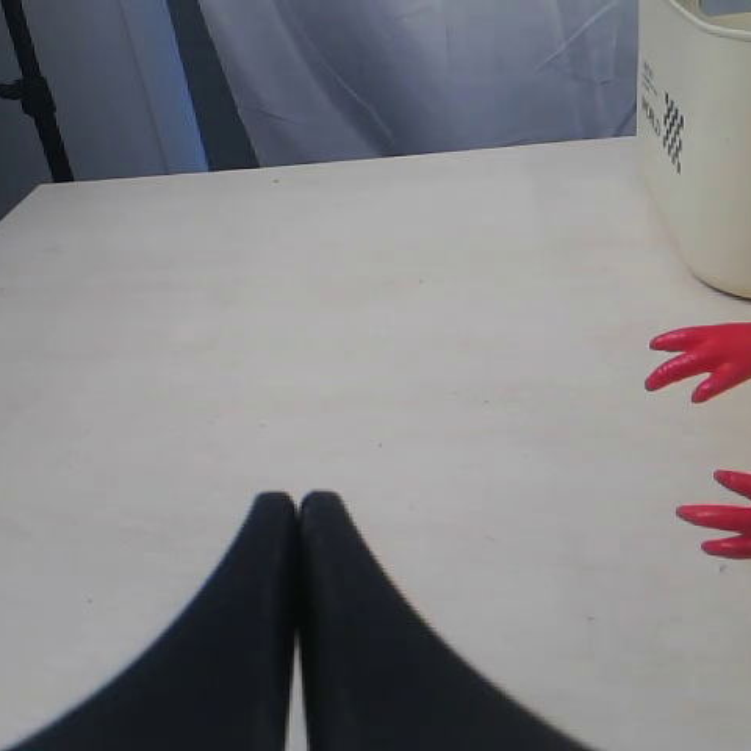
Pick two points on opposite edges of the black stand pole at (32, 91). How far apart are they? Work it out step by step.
True size ≈ 4.2 cm
Edge pixels: (9, 100), (49, 86)
Size in the image = sqrt((49 - 9)^2 + (100 - 86)^2) = 42 px
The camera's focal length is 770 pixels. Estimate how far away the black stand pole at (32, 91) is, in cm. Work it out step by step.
Depth = focal length * true size / size in the image = 770 * 4.2 / 42 = 77.0 cm
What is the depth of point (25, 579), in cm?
34.3
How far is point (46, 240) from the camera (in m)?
0.65
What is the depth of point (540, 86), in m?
0.77
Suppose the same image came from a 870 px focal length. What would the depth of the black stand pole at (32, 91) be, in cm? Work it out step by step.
Depth = focal length * true size / size in the image = 870 * 4.2 / 42 = 87.0 cm
